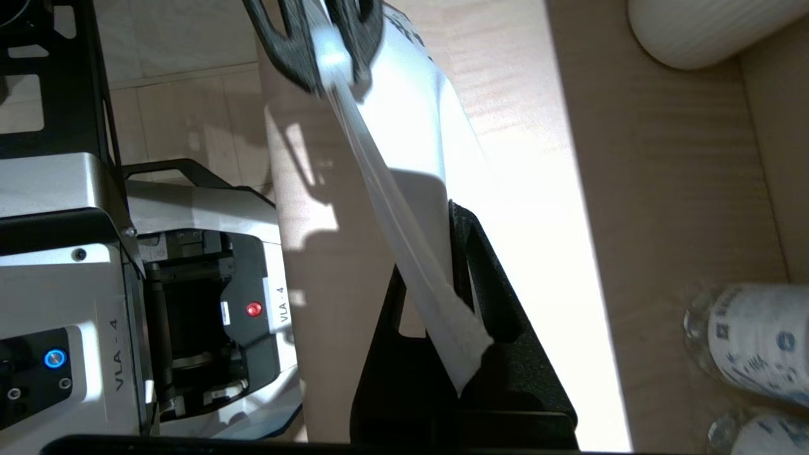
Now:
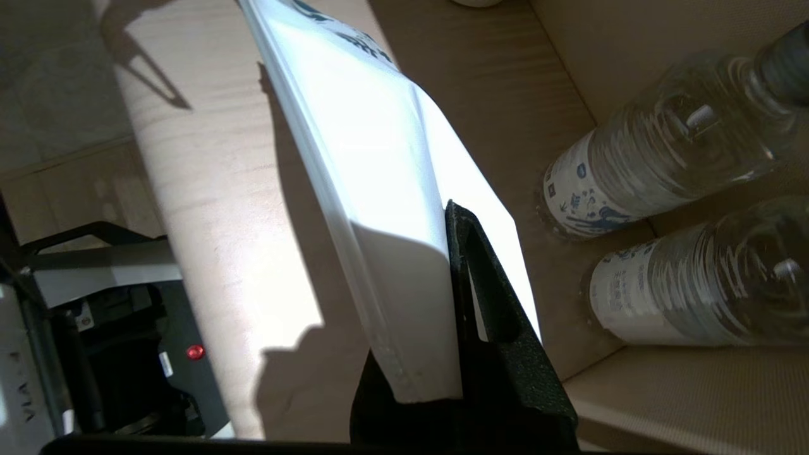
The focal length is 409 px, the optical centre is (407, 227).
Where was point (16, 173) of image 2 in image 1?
[119, 84]
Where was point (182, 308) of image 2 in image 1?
[249, 263]
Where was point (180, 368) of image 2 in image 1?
[237, 320]
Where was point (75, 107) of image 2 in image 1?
[180, 28]
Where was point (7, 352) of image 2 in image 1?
[107, 321]
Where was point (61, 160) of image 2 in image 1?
[159, 80]
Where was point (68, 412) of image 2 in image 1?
[150, 380]
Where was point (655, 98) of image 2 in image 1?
out of view
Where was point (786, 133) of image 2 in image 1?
out of view
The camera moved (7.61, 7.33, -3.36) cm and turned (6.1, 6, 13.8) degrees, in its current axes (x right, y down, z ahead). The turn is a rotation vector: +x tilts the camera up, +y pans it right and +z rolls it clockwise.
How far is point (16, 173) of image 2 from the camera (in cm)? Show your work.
Same point in image 1: (119, 84)
Lens distortion: small
With the camera's turn undone = (119, 84) rotated by (-6.1, -6, -13.8) degrees = (35, 202)
Shift in y = 202 - 173 = 29 px
Pixels from centre = 202 - 227 = -25 px
Depth = (focal length · move down - pixels from centre · move ahead) / shift = (409 · 7.33 - (-25) · (-3.36)) / 29 = (2997.97 - 84) / 29 = 2913.97 / 29 = 100.5 cm
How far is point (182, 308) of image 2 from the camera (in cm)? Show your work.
Same point in image 1: (249, 263)
Lens distortion: small
With the camera's turn undone = (249, 263) rotated by (-6.1, -6, -13.8) degrees = (214, 355)
Shift in y = 355 - 308 = 47 px
Pixels from centre = 355 - 227 = 128 px
Depth = (focal length · move down - pixels from centre · move ahead) / shift = (409 · 7.33 - 128 · (-3.36)) / 47 = (2997.97 - (-430.08)) / 47 = 3428.05 / 47 = 72.9 cm
